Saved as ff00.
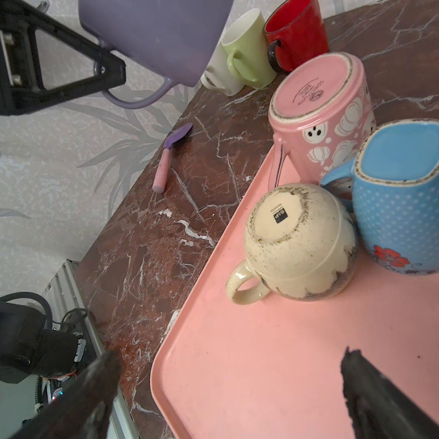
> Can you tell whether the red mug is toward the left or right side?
Right
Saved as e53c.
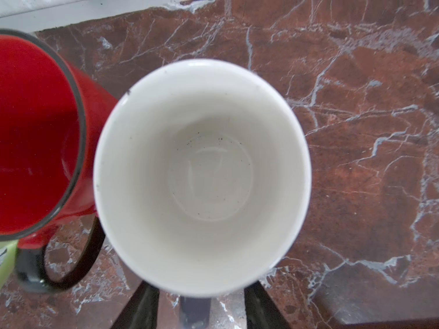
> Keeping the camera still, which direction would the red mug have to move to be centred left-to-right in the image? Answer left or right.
Right
